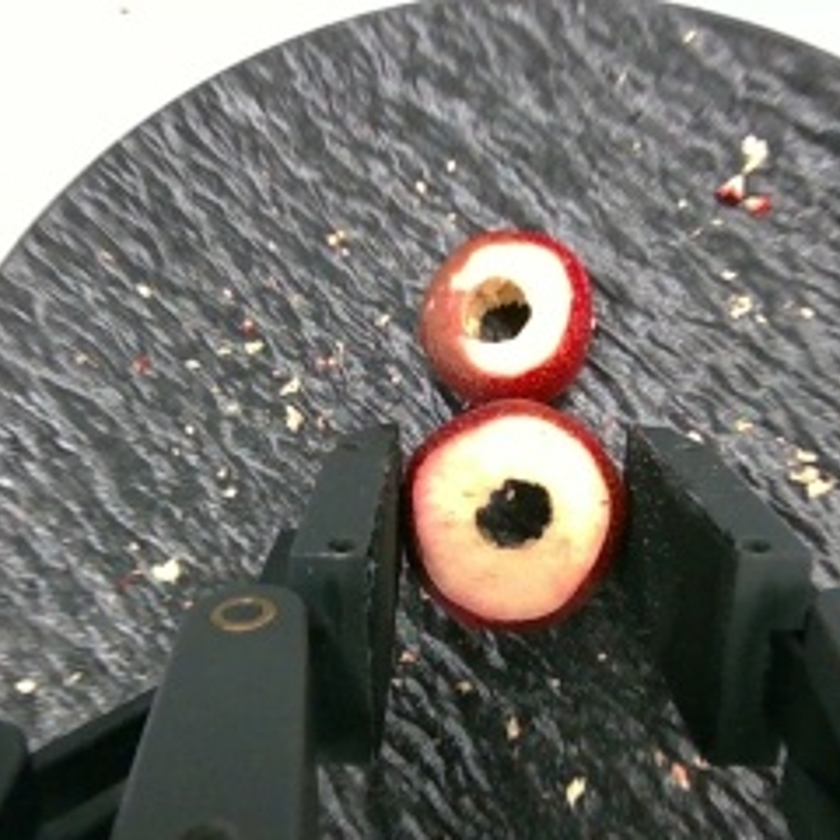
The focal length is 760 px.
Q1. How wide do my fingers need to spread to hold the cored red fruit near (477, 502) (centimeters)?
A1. 2.6

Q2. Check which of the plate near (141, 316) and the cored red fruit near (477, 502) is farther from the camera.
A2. plate

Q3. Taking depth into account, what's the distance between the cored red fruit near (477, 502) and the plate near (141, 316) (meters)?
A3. 0.082

